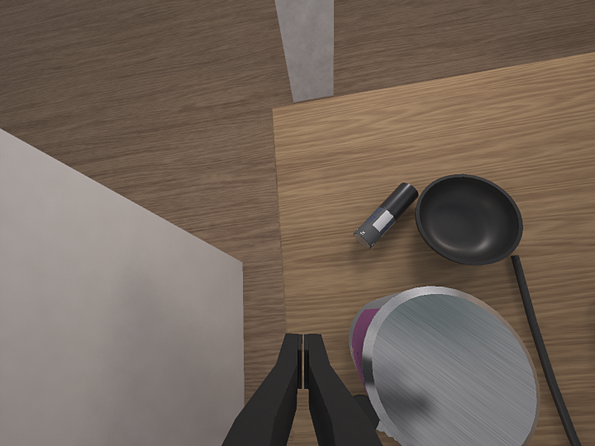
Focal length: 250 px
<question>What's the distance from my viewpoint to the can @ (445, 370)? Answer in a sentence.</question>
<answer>Its depth is about 110 mm.</answer>
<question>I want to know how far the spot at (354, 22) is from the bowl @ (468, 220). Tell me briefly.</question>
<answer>Roughly 1947 mm.</answer>
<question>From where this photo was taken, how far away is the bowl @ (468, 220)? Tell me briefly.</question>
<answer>Somewhere near 234 mm.</answer>
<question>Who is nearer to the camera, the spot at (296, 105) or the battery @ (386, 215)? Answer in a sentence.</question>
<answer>The battery @ (386, 215) is in front.</answer>
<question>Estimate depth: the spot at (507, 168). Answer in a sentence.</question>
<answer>It's about 250 mm away.</answer>
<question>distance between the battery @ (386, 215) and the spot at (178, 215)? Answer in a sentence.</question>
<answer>The distance is about 1318 mm.</answer>
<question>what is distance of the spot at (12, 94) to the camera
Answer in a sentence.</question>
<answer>It's 1872 mm away.</answer>
